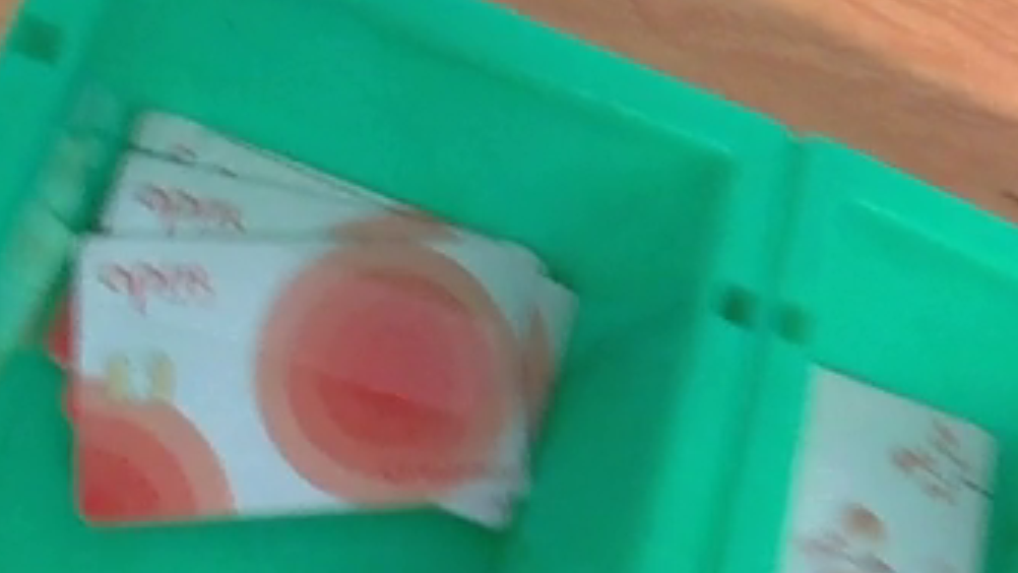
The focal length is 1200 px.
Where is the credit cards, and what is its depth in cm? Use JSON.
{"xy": [300, 382], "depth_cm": 23.4}
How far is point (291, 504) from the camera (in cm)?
22.9
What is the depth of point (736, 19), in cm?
30.3
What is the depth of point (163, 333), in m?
0.227
